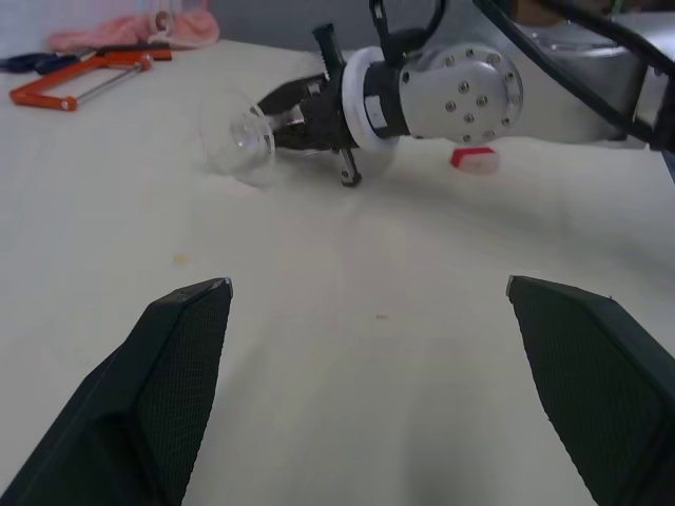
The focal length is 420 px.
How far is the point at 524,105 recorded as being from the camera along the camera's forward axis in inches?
8.82

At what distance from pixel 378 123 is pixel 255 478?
0.212 metres

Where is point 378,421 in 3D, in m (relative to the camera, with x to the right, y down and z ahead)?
(0.015, 0.065, 0.162)

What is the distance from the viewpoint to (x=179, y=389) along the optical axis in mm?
70

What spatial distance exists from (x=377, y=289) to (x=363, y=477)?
0.099 m

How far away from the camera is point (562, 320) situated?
0.267 ft

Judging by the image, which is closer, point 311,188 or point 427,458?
point 427,458

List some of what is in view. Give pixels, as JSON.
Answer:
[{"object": "wine glass", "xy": [239, 136]}]

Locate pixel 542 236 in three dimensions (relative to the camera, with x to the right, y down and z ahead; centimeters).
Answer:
(13.2, -1.2, 26.8)

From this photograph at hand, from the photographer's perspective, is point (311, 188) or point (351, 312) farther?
point (311, 188)

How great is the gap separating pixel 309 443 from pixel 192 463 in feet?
0.285

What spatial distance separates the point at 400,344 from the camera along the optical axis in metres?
0.192

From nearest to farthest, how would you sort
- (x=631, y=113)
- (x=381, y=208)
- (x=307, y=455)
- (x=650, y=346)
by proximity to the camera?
(x=650, y=346)
(x=307, y=455)
(x=631, y=113)
(x=381, y=208)

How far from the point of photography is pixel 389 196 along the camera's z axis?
0.989 feet

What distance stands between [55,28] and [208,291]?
0.715 m

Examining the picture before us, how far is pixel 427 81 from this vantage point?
23.7 cm

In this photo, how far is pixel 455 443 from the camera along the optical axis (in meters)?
0.155

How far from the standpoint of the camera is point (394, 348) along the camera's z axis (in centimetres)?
19.1
